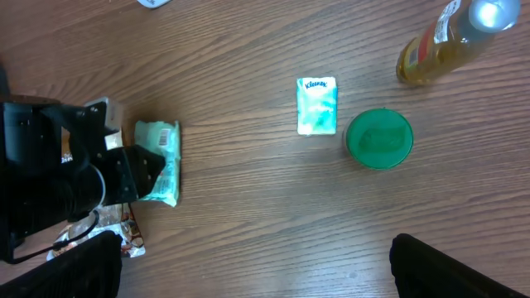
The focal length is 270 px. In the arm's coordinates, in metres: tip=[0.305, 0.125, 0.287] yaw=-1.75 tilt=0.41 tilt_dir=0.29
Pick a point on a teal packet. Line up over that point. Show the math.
Teal packet: pixel (317, 93)
Where the gripper would land: (303, 158)
Gap right in the picture ≈ 0.018 m
Gap up in the picture ≈ 0.088 m
Picture right, in the arm's axes = (cos(yaw), sin(yaw)) = (cos(-1.75), sin(-1.75)) = (-0.178, -0.984)
Picture up, in the arm's axes = (-sin(yaw), cos(yaw)) = (0.984, -0.178)
Move = gap right × picture right + gap up × picture up = 0.018 × (-0.178, -0.984) + 0.088 × (0.984, -0.178) = (0.083, -0.033) m
Target = tip + move = (0.305, 0.125) + (0.083, -0.033) = (0.388, 0.092) m
Distance to move = √(0.083² + (-0.033)²) = 0.089 m
Already lined up (within 0.02 m)? 0.089 ≥ 0.02, so no
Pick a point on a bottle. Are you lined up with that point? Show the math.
Bottle: pixel (457, 37)
Where the gripper would land: (303, 158)
Gap right in the picture ≈ 0.127 m
Gap up in the picture ≈ 0.116 m
Picture right, in the arm's axes = (cos(yaw), sin(yaw)) = (cos(-1.75), sin(-1.75)) = (-0.178, -0.984)
Picture up, in the arm's axes = (-sin(yaw), cos(yaw)) = (0.984, -0.178)
Move = gap right × picture right + gap up × picture up = 0.127 × (-0.178, -0.984) + 0.116 × (0.984, -0.178) = (0.092, -0.146) m
Target = tip + move = (0.305, 0.125) + (0.092, -0.146) = (0.397, -0.021) m
Distance to move = √(0.092² + (-0.146)²) = 0.173 m
Lined up (within 0.02 m)? 0.173 ≥ 0.02, so no
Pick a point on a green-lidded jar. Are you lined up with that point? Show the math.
Green-lidded jar: pixel (378, 132)
Where the gripper would land: (303, 158)
Gap right in the picture ≈ 0.081 m
Gap up in the picture ≈ 0.039 m
Picture right, in the arm's axes = (cos(yaw), sin(yaw)) = (cos(-1.75), sin(-1.75)) = (-0.178, -0.984)
Picture up, in the arm's axes = (-sin(yaw), cos(yaw)) = (0.984, -0.178)
Move = gap right × picture right + gap up × picture up = 0.081 × (-0.178, -0.984) + 0.039 × (0.984, -0.178) = (0.024, -0.087) m
Target = tip + move = (0.305, 0.125) + (0.024, -0.087) = (0.329, 0.038) m
Distance to move = √(0.024² + (-0.087)²) = 0.090 m
Lined up (within 0.02 m)? 0.090 ≥ 0.02, so no
